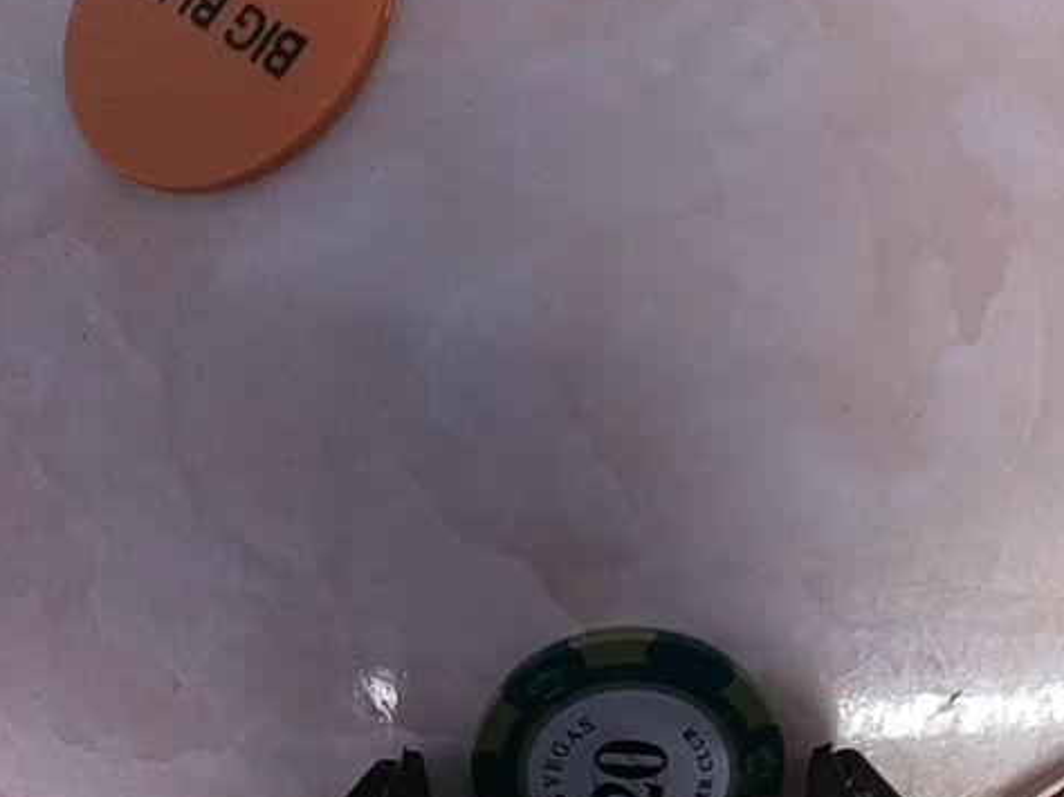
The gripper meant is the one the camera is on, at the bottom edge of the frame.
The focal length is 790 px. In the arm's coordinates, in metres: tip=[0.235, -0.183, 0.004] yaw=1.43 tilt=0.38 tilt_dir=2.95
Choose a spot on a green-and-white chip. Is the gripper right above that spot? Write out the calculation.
Green-and-white chip: at (631, 746)
Going straight down, the gripper lands at: (615, 793)
Error right in the picture ~ 0.002 m
Error up in the picture ~ 0.007 m
Picture right, in the arm's axes = (cos(yaw), sin(yaw)) = (cos(1.43), sin(1.43)) = (0.140, 0.990)
Picture up, in the arm's axes = (-sin(yaw), cos(yaw)) = (-0.990, 0.140)
Move = error right * picture right + error up * picture up = 0.002 * (0.140, 0.990) + 0.007 * (-0.990, 0.140) = (-0.007, 0.003) m
Goal = tip + move = (0.235, -0.183) + (-0.007, 0.003) = (0.228, -0.180) m
Length of the move = sqrt((-0.007)**2 + 0.003**2) = 0.008 m
Lined up (within 0.02 m)? 0.008 < 0.02, so yes
